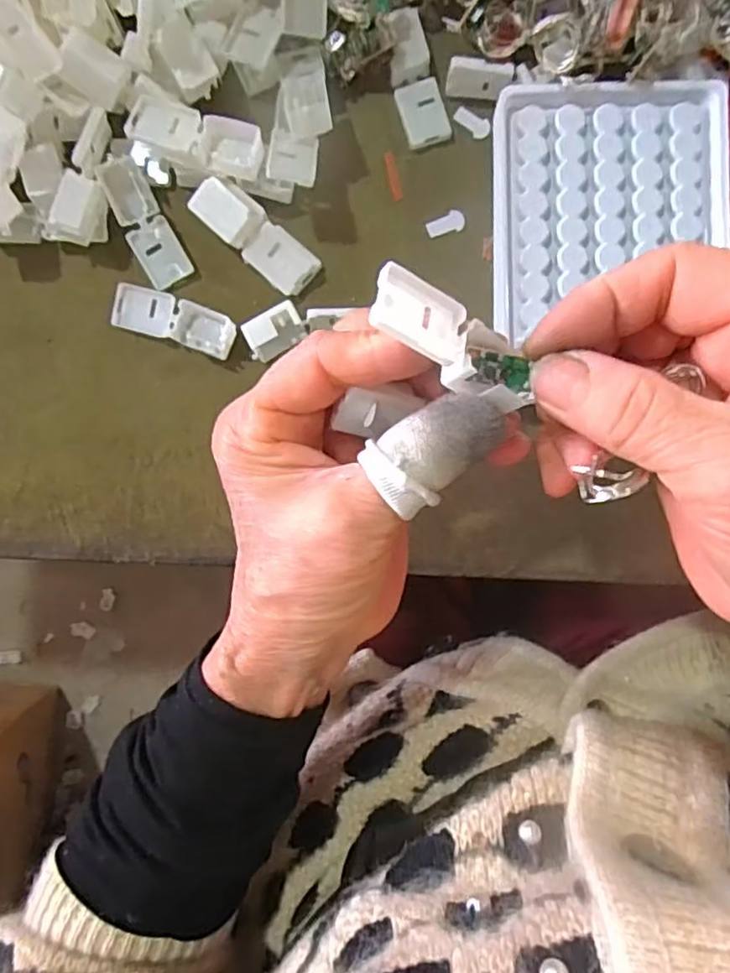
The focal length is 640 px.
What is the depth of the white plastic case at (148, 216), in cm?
28.5
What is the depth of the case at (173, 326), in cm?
28.6
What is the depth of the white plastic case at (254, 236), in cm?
27.7
